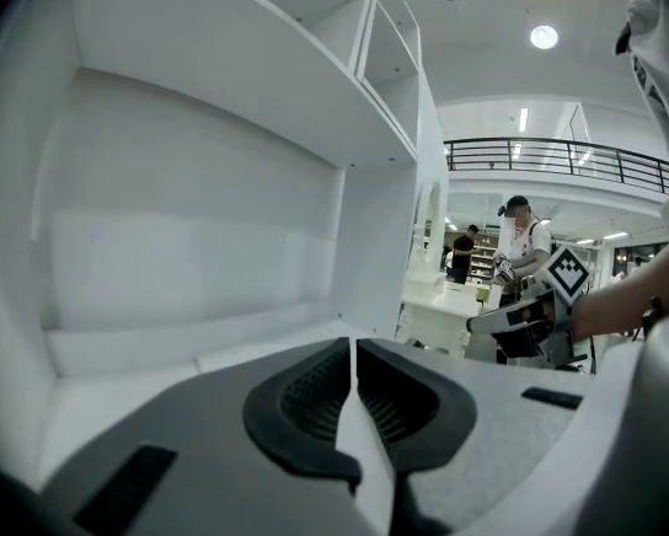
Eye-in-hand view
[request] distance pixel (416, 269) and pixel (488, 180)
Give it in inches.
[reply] approx. 142.9 inches
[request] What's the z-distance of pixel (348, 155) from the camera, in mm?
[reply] approx. 440 millimeters
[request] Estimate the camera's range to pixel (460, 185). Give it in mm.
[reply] approx. 3261 millimeters
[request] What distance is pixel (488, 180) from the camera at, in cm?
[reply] approx. 283.0 centimeters
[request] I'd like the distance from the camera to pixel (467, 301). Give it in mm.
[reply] approx. 992 millimeters
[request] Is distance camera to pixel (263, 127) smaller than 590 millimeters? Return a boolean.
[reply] true
